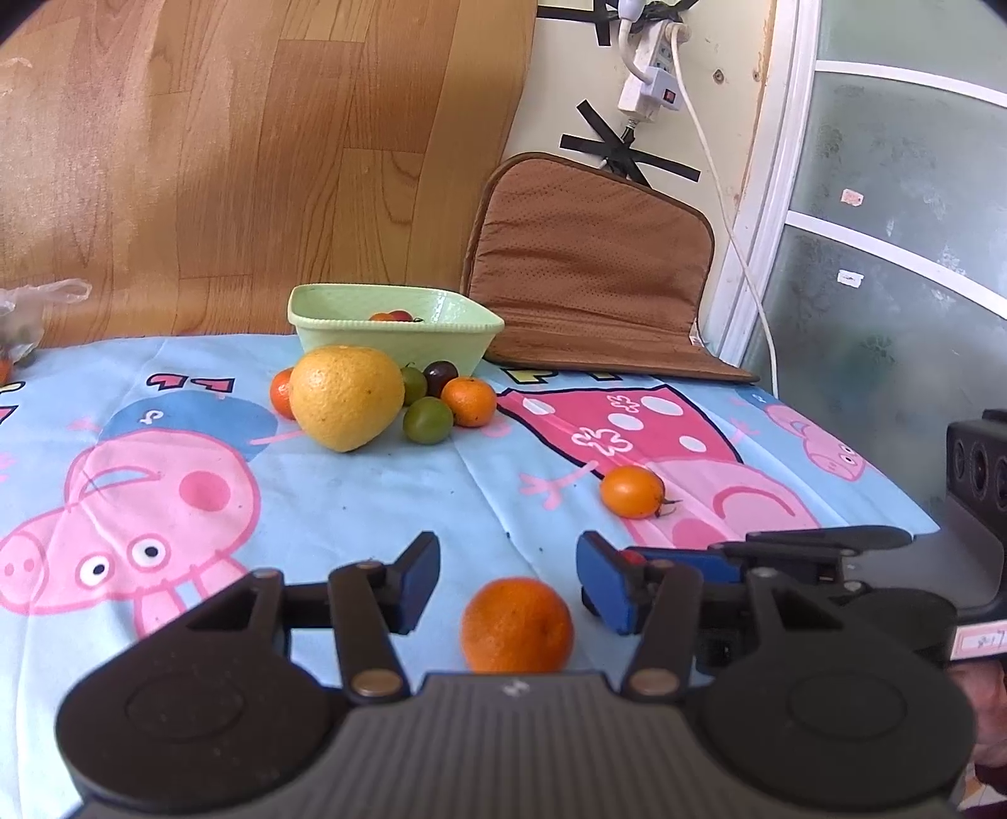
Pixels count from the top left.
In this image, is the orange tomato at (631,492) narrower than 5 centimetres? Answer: yes
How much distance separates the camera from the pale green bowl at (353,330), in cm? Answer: 30.8 centimetres
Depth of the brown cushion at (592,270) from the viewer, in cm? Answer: 56.9 centimetres
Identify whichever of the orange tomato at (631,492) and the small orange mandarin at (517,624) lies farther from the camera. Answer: the orange tomato
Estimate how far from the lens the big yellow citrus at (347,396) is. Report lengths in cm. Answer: 22.6 centimetres
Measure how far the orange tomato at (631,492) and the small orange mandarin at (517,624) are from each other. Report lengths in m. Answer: 0.124 metres
